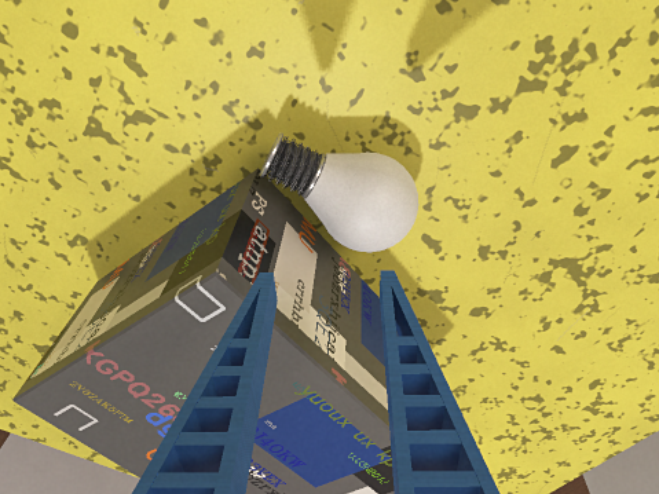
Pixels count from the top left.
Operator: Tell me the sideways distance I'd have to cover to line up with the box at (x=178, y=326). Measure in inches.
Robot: Left by 1.7 inches
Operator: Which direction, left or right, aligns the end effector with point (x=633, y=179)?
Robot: Right
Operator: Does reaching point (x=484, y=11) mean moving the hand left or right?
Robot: Right
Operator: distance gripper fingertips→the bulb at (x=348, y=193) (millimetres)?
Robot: Roughly 47 millimetres
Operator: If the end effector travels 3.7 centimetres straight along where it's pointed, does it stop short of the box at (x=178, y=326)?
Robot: No
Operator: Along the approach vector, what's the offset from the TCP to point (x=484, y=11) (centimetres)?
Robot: Roughly 7.6 centimetres
